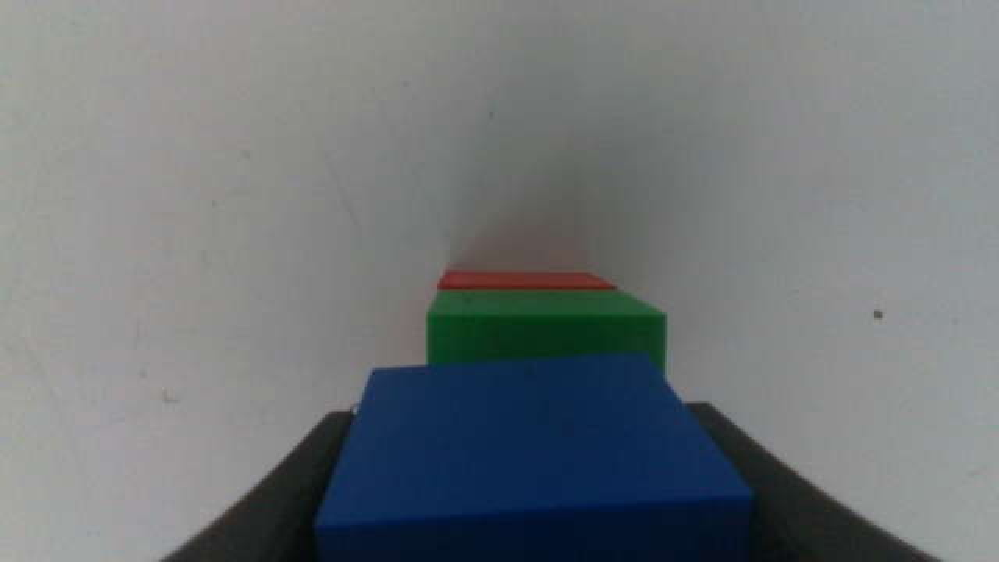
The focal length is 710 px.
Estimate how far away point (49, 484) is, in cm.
25.0
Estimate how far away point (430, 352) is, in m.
0.15
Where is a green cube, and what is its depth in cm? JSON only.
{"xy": [545, 331], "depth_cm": 14.9}
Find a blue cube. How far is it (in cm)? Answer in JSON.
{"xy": [533, 459], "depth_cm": 11.9}
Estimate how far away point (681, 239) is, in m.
0.25
